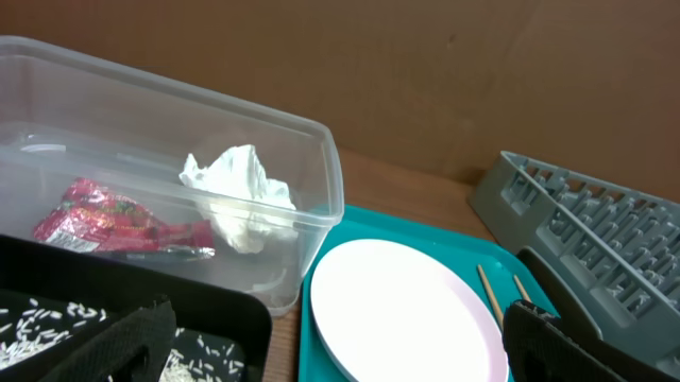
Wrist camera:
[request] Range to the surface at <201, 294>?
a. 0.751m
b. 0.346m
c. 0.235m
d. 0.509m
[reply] c
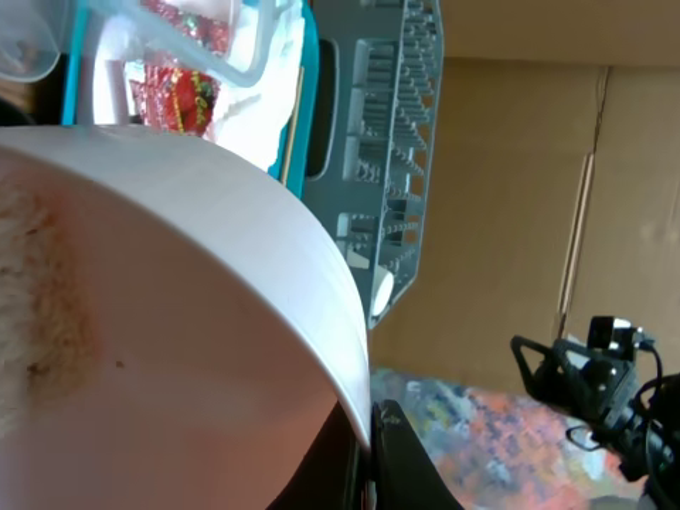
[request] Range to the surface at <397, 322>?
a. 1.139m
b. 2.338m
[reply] a
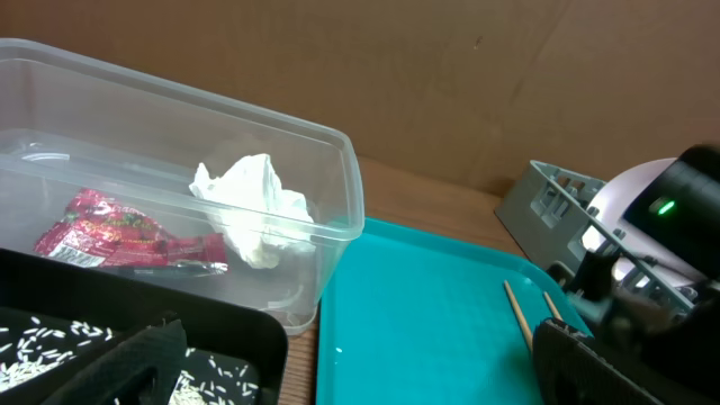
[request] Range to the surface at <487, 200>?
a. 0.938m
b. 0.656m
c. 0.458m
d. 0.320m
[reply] b
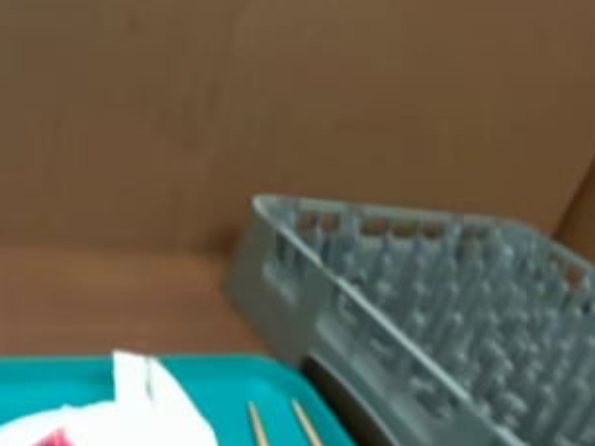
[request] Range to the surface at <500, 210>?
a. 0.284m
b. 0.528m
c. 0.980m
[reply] c
